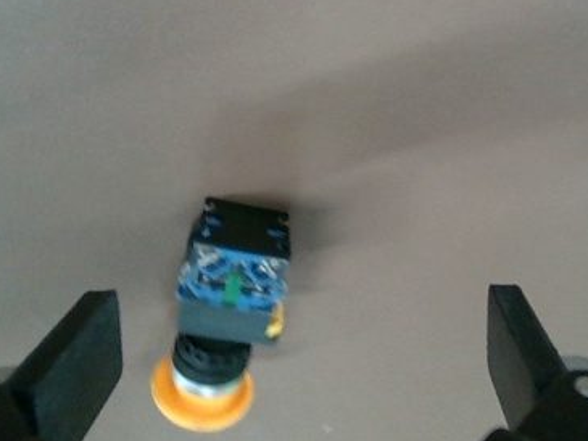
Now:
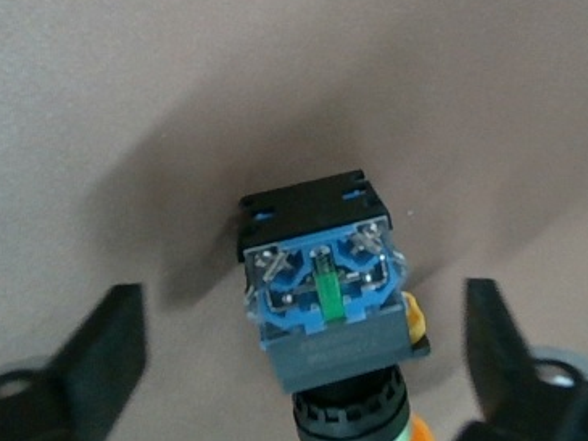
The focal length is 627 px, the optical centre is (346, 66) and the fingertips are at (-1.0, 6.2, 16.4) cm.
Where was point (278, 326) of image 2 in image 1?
[192, 292]
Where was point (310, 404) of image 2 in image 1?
[188, 341]
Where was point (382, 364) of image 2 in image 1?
[243, 340]
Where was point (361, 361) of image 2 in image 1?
[232, 333]
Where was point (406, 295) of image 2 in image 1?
[278, 303]
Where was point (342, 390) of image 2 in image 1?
[212, 343]
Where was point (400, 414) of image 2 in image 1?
[240, 371]
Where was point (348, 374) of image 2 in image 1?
[221, 337]
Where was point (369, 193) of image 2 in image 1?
[285, 237]
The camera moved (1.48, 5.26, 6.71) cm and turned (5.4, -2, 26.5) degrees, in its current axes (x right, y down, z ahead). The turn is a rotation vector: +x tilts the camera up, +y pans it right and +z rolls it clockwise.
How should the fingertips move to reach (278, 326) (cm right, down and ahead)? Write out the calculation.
Same point in image 1: (192, 292)
Lens distortion: small
Corrected for the turn = (192, 292) rotated by (-5.4, 2, -26.5) degrees = (343, 401)
Disparity in y = 401 - 326 = 75 px
Pixels from centre = 401 - 66 = 335 px
Depth = (focal length × move down - pixels from centre × move ahead) / disparity = (627 × 5.26 - 335 × 6.71) / 75 = (3298.02 - 2247.85) / 75 = 1050.17 / 75 = 14.0 cm
Right of the camera = (x - centre x) × depth / focal length = (278 - 346) × 14.0 / 627 = -1.5 cm
Down from the camera = (y - centre y) × depth / focal length = (326 - 66) × 14.0 / 627 = 5.8 cm
Offset = (right, down, depth) - fingertips = (-1.5, 5.8, 14.0) - (-1.0, 6.2, 16.4) = (-0.5, -0.4, -2.4) cm
Would the fingertips close on that exact spot? yes
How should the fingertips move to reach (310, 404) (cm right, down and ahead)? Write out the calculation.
Same point in image 1: (188, 341)
Lens distortion: small
Corrected for the turn = (188, 341) rotated by (-5.4, 2, -26.5) degrees = (362, 451)
Disparity in x = 362 - 310 = 52 px
Pixels from centre = 362 - 346 = 16 px
Depth = (focal length × move right - pixels from centre × move ahead) / disparity = (627 × 1.48 - 16 × 6.71) / 52 = (927.96 - 107.36) / 52 = 820.6 / 52 = 15.8 cm
Right of the camera = (x - centre x) × depth / focal length = (310 - 346) × 15.8 / 627 = -0.9 cm
Down from the camera = (y - centre y) × depth / focal length = (404 - 66) × 15.8 / 627 = 8.5 cm
Offset = (right, down, depth) - fingertips = (-0.9, 8.5, 15.8) - (-1.0, 6.2, 16.4) = (0.1, 2.3, -0.6) cm
Would the fingertips close on that exact spot? no
